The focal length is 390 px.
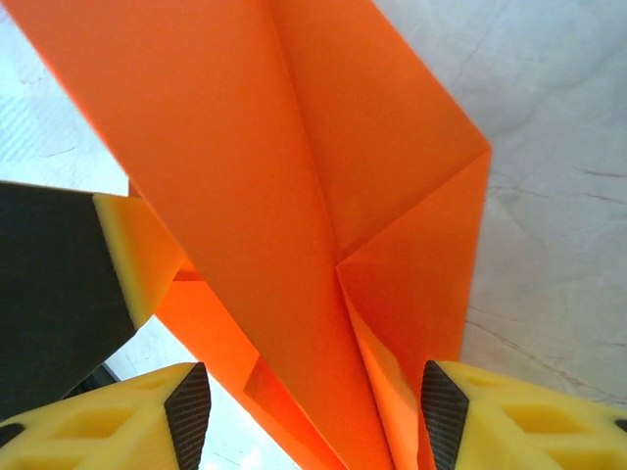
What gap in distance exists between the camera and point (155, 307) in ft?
0.33

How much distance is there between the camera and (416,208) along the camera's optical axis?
0.09 metres

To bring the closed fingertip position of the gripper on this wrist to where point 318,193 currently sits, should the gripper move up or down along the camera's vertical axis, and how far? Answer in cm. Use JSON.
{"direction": "up", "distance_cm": 4.7}

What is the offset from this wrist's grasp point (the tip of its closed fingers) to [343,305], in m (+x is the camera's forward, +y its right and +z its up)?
(0.019, 0.008, 0.015)

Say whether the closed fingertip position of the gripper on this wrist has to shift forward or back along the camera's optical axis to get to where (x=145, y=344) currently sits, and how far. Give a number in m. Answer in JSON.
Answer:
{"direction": "forward", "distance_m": 0.153}

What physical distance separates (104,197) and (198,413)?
0.177ft

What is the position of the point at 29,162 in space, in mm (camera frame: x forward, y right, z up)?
(322, -235, 63)

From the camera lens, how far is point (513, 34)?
75mm

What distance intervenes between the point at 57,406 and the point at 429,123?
0.10 m

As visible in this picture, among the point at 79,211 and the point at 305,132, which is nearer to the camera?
the point at 79,211

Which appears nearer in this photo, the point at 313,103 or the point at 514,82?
the point at 514,82

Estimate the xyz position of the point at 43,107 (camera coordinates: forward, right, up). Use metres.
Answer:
(0.263, -0.183, 0.089)

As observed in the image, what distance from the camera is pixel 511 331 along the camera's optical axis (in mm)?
90

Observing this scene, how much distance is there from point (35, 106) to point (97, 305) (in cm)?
26.0

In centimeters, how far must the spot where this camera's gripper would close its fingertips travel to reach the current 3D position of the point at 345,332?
2.1

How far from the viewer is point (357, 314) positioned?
4.34 inches

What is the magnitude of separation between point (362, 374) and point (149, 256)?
0.227 feet

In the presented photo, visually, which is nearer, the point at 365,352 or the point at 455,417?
the point at 455,417

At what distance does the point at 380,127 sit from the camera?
0.312ft

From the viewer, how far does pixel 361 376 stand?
113mm

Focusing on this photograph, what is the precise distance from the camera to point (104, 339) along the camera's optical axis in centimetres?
9.2

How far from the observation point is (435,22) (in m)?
0.08

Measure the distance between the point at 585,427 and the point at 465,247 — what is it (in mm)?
42

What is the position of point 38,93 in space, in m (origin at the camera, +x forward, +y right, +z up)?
(0.264, -0.187, 0.099)

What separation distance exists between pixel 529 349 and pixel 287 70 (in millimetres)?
92
